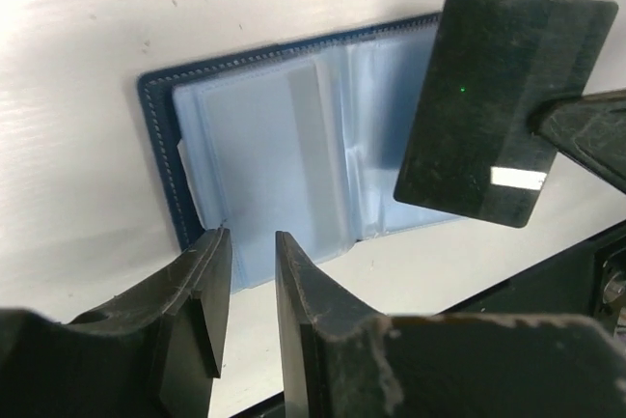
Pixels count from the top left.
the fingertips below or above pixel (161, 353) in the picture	above
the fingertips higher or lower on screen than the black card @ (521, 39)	lower
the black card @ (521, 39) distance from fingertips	0.115 m
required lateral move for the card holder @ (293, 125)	right
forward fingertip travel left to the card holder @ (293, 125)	0.050 m
